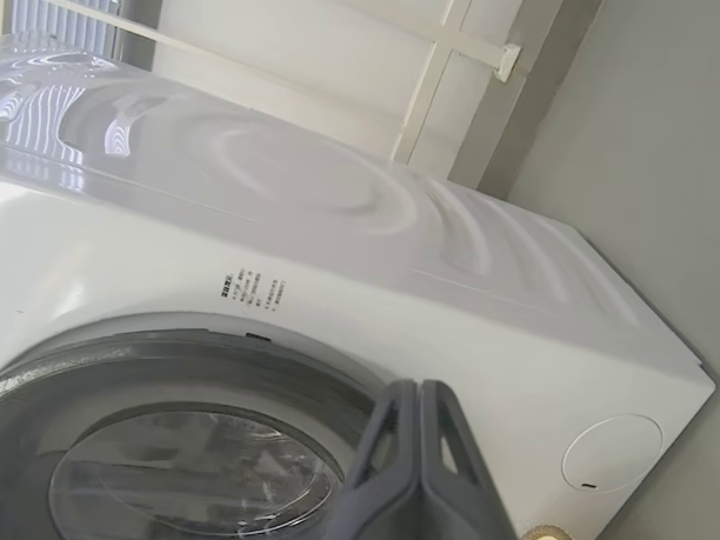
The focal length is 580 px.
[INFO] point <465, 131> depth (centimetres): 118
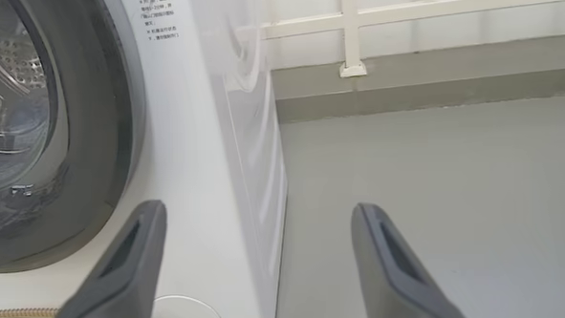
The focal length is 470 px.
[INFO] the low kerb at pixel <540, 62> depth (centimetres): 113
